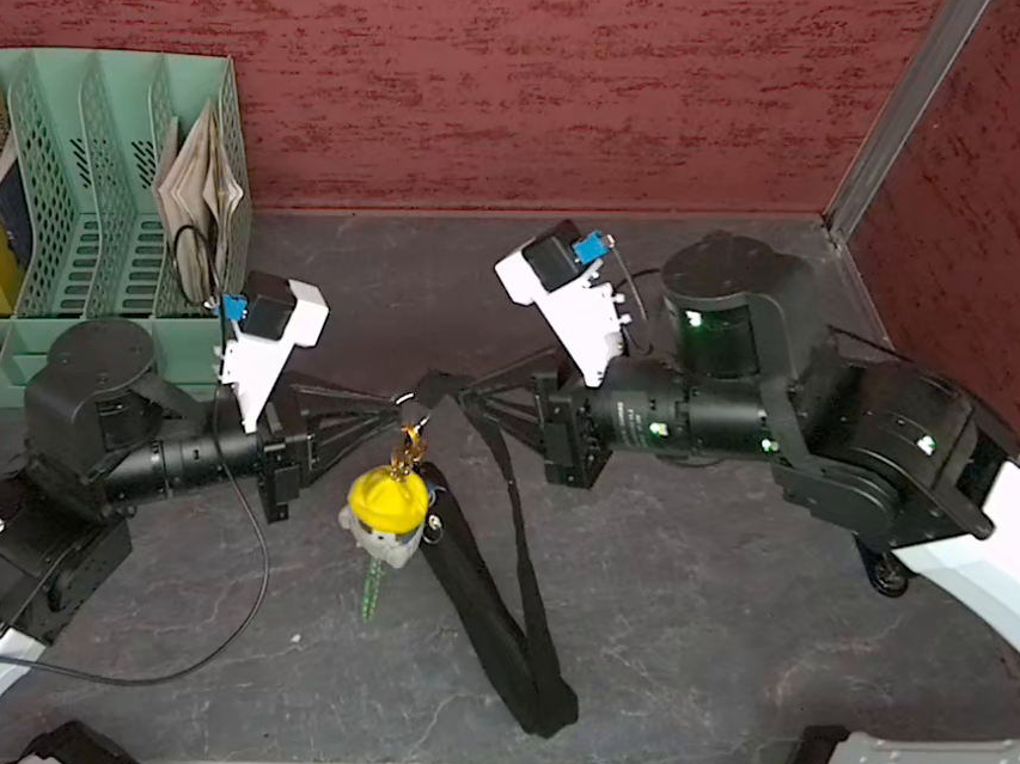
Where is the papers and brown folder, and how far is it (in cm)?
(199, 193), 94.1 cm
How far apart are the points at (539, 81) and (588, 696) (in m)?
0.70
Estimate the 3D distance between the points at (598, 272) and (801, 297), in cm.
12.3
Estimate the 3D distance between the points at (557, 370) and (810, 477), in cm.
14.6
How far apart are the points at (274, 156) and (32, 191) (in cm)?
31.6
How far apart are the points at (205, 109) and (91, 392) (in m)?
0.63
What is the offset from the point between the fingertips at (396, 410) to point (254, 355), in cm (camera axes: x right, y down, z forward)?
-8.5, -4.2, -7.2
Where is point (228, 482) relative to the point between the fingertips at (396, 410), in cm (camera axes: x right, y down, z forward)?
-10.5, 3.9, -4.6
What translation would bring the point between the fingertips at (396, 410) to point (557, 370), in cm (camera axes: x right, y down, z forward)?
9.5, -3.4, -7.5
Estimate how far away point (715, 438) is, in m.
0.48
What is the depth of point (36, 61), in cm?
104.7
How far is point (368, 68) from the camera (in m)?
1.08
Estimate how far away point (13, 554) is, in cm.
46.2
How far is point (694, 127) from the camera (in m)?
1.15
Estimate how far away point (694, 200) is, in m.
1.26
